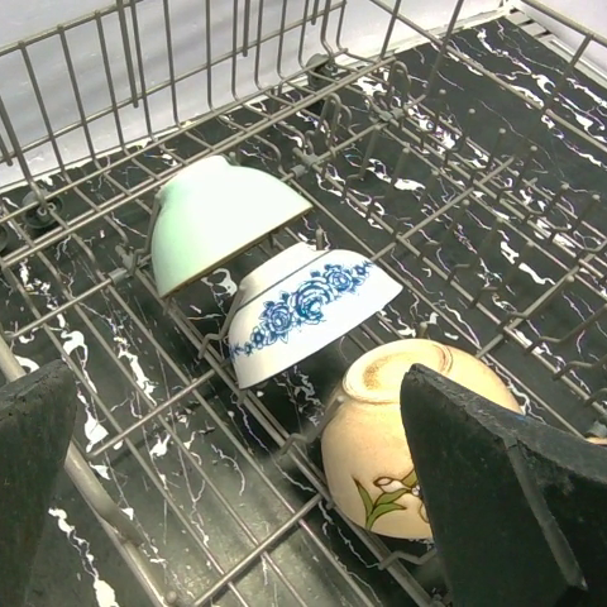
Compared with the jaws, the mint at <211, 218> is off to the left.
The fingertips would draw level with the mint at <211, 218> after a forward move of 16.8 centimetres.
